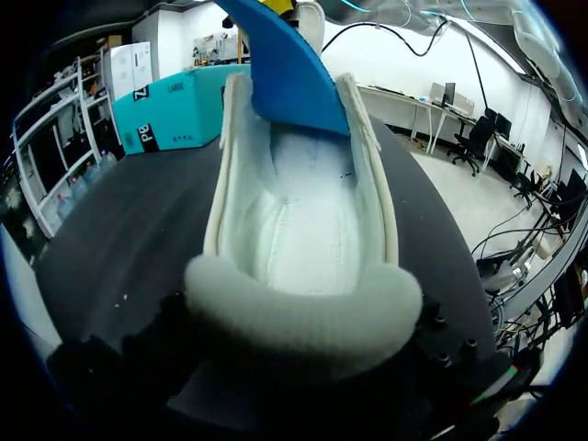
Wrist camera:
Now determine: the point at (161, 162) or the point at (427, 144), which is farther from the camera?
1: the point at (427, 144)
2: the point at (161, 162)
1

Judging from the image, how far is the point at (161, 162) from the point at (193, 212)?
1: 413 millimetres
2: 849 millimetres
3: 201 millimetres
3

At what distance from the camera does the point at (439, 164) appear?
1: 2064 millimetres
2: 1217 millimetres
1

